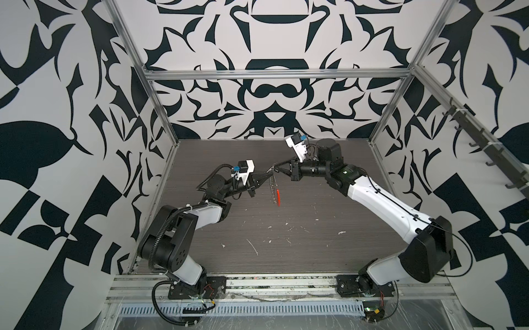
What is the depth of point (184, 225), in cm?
47.5
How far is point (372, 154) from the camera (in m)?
1.211
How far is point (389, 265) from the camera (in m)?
0.558
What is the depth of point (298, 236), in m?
0.883
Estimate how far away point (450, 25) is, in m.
0.773
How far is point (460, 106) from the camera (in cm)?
71.7
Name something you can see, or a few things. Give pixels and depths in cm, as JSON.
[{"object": "aluminium frame back crossbar", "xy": [402, 74], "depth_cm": 96.5}, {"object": "small green-lit circuit board", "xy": [374, 310], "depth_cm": 71.9}, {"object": "aluminium frame front rail", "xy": [252, 288], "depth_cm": 76.5}, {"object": "white slotted cable duct", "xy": [307, 310], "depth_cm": 71.4}]
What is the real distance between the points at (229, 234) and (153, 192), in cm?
48.7
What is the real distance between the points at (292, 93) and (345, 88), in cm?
26.7
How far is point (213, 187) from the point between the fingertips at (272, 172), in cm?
21.6
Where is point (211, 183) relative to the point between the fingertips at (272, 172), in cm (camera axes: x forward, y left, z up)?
-9.4, 19.4, -3.0
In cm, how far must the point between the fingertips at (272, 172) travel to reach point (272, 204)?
27.7
